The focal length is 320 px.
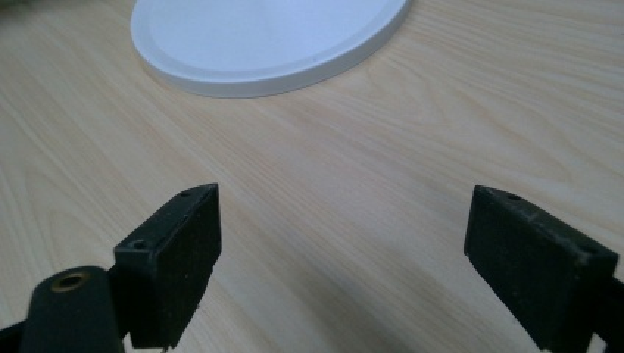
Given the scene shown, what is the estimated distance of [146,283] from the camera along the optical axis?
61 millimetres

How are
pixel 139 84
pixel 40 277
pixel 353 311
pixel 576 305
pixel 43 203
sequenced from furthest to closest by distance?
1. pixel 139 84
2. pixel 43 203
3. pixel 40 277
4. pixel 353 311
5. pixel 576 305

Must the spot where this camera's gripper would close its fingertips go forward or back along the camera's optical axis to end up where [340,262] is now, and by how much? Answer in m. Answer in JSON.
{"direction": "forward", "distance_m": 0.020}

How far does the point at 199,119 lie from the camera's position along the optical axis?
18.5 centimetres

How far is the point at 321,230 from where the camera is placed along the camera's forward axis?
14.1 cm

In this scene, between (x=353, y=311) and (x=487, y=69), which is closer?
(x=353, y=311)

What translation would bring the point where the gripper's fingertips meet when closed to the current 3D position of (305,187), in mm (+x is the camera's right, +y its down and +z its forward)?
(-12, -4, 40)

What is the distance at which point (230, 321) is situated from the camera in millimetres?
126

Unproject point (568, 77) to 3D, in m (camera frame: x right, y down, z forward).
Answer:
(0.133, -0.052, 0.163)

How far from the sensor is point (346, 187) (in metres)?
0.150

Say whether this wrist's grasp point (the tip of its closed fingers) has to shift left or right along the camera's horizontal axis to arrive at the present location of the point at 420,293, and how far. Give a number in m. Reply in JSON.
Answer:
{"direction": "right", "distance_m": 0.033}

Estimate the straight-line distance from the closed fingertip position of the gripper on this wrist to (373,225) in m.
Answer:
0.034

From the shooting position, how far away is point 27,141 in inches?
7.77

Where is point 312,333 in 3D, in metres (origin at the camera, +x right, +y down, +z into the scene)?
(0.001, 0.058, 0.120)

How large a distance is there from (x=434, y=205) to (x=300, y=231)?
0.196 ft

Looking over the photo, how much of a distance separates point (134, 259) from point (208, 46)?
17.5 cm

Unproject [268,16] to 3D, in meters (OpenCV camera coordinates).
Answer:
(-0.028, -0.105, 0.208)

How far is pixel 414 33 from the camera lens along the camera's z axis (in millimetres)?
197

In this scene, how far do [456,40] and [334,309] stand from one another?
0.167m

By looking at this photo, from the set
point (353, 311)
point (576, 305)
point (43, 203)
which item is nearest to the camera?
point (576, 305)

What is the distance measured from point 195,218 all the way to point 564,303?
0.081 meters

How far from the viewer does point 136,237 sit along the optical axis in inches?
2.60

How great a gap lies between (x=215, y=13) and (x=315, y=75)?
0.094 m

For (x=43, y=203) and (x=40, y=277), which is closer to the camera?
(x=40, y=277)

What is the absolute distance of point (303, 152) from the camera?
0.536 feet

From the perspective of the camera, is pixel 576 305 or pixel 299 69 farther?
pixel 299 69

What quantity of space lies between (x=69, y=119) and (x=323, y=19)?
0.172 meters
